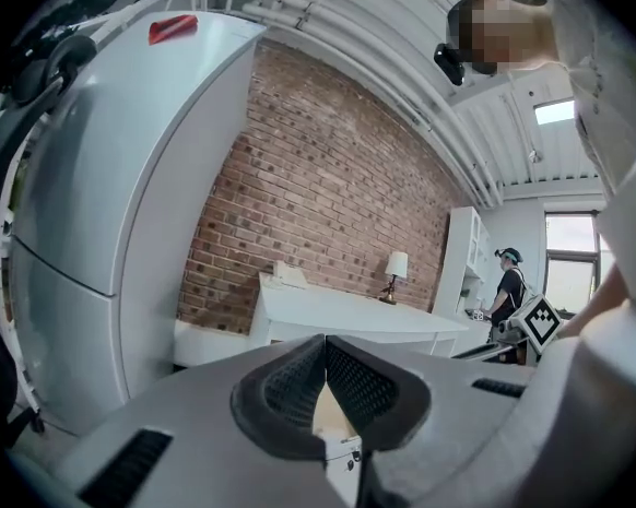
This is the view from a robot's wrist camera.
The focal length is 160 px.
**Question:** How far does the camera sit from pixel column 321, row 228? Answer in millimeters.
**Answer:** 1010 mm

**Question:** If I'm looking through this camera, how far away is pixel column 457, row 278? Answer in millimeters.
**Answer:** 1338 mm

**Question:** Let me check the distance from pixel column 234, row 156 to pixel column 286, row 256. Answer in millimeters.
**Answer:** 636 mm

